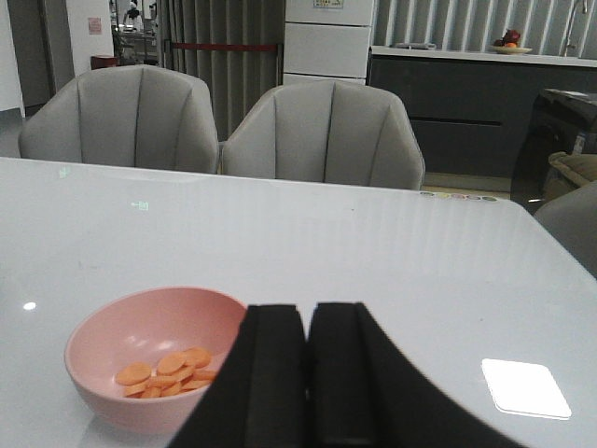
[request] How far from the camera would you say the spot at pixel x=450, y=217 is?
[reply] 29.3 in.
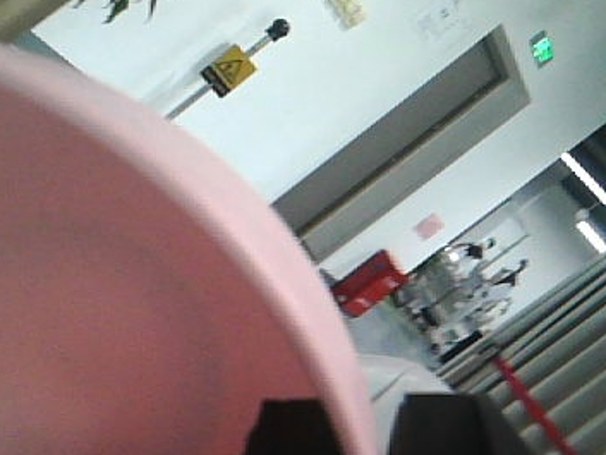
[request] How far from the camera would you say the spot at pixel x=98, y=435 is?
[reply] 6.6 in.
